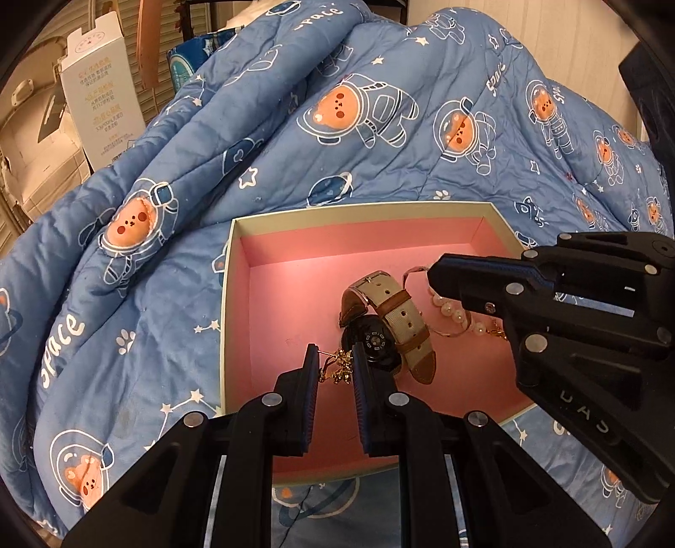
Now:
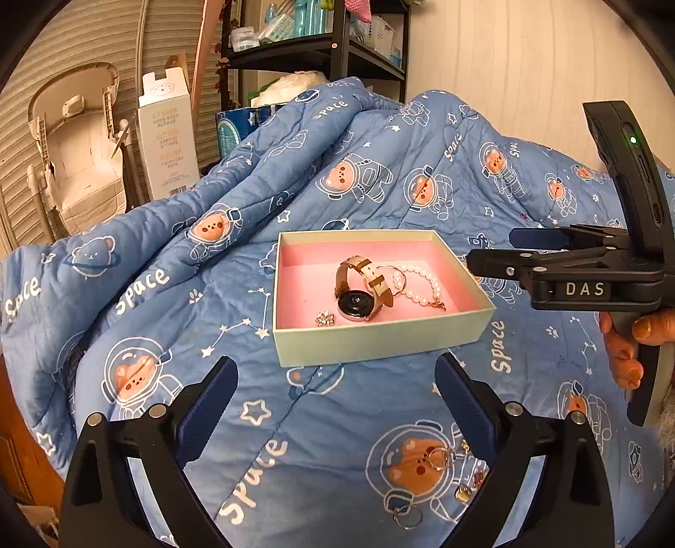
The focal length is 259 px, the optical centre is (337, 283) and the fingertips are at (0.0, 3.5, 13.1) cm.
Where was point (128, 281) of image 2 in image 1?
[44, 335]
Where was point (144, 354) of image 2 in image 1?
[84, 453]
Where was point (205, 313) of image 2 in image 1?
[139, 378]
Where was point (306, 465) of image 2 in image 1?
out of view
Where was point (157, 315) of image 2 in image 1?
[82, 389]
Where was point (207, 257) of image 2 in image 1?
[133, 271]
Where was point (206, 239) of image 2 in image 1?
[125, 245]
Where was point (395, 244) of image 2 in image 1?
[430, 223]
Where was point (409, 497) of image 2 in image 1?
out of view
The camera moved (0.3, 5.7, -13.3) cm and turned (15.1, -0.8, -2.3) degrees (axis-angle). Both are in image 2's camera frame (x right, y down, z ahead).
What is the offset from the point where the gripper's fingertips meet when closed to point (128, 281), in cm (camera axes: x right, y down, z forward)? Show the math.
Match in image 1: (44, 335)
Lens distortion: too large to triangulate
Depth by eye ≈ 21.8 cm
Right of the camera ≈ -23.1 cm
Down from the camera ≈ -0.3 cm
From the fingertips = (right, down, depth) − fingertips = (-23.1, -0.3, 21.8) − (0.0, 3.5, 13.1) = (-23.1, -3.8, 8.7) cm
Would closing now pinch that exact spot? no
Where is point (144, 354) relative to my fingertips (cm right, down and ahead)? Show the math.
Match in image 1: (84, 453)
Lens distortion: too large to triangulate
Depth by eye ≈ 18.0 cm
Right of the camera ≈ -17.4 cm
Down from the camera ≈ 6.4 cm
From the fingertips = (right, down, depth) − fingertips = (-17.4, 6.4, 18.0) − (0.0, 3.5, 13.1) = (-17.4, 2.9, 4.9) cm
Would closing now pinch that exact spot? no
